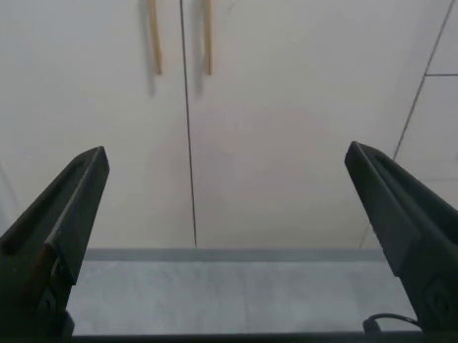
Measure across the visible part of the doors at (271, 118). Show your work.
Physical size ≈ 40.0 cm
Edges: (191, 118), (406, 118)
Size in the image = 406 - 191 = 215 px
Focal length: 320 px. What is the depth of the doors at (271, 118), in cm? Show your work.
Depth = focal length × physical size / size in the image = 320 × 40.0 / 215 = 59.5 cm
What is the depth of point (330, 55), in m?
0.524
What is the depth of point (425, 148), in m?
0.637
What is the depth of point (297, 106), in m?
0.580
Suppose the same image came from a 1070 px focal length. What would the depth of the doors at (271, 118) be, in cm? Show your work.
Depth = focal length × physical size / size in the image = 1070 × 40.0 / 215 = 199.1 cm
